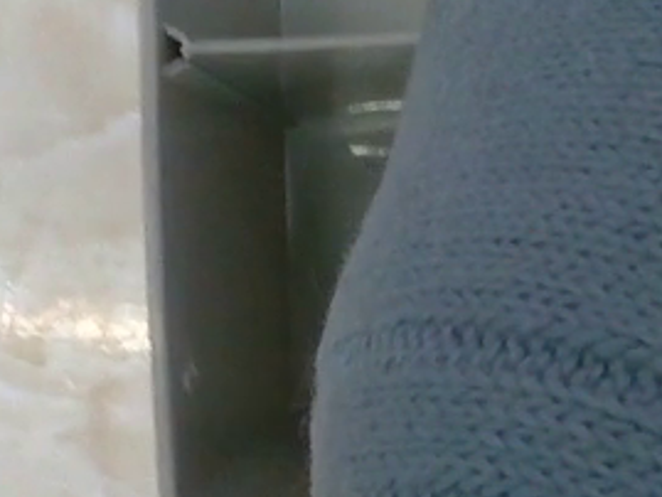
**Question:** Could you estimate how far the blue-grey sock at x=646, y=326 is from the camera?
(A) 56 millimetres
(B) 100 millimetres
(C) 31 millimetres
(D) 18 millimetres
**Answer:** A

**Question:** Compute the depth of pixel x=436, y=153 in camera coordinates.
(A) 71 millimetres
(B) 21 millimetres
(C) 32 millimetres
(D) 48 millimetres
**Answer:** A

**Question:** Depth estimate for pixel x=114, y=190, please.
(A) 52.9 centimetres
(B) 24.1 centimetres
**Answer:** B

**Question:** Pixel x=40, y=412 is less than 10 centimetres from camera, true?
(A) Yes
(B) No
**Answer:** B

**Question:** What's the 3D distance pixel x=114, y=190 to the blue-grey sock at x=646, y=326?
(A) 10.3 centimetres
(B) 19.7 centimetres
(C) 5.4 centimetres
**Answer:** B

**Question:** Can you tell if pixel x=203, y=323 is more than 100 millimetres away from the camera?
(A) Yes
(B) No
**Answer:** A

